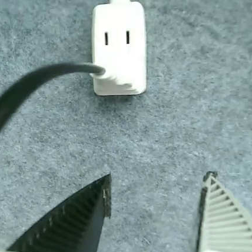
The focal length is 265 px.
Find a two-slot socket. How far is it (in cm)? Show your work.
Position in the image: (118, 50)
Edges: (92, 47), (146, 47)
Size in pixels = 146 - 92 = 54 px
True size ≈ 2.9 cm
Depth = focal length · true size / size in pixels = 265 · 2.9 / 54 = 14.2 cm
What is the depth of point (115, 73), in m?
0.14
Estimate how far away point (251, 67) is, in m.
0.15
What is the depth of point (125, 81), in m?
0.14
